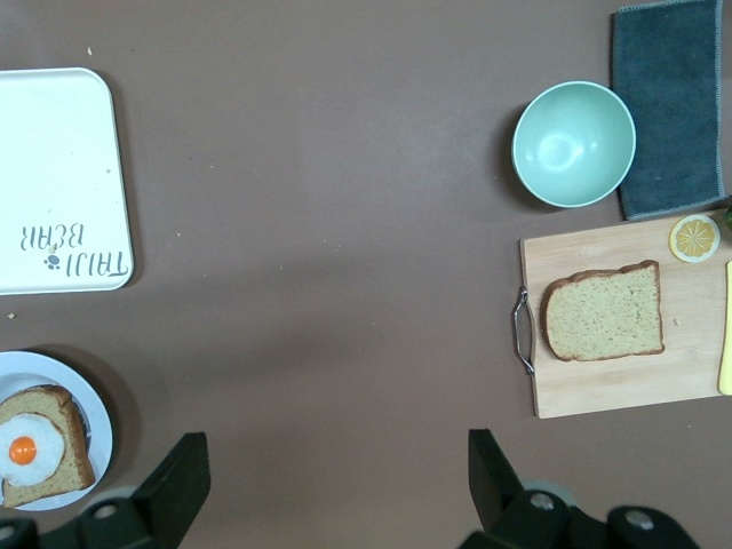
Work out how far the cutting board @ 684,372 is from the camera's viewpoint.
Answer:
0.558 metres
Let's figure out how wide the green bowl @ 573,149 is.
Answer:
0.128 metres
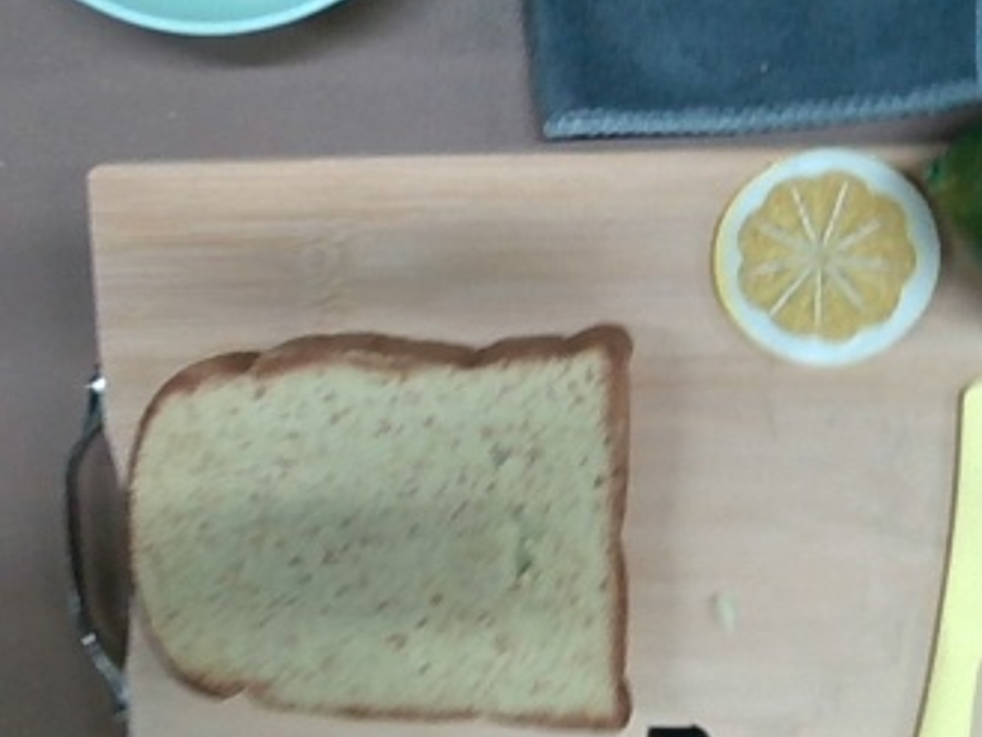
Work out how far the cutting board @ 786,523 is from the camera's viewpoint.
Answer:
0.326 metres
Let's figure out how wide the slice @ 374,517 is.
Answer:
0.138 metres
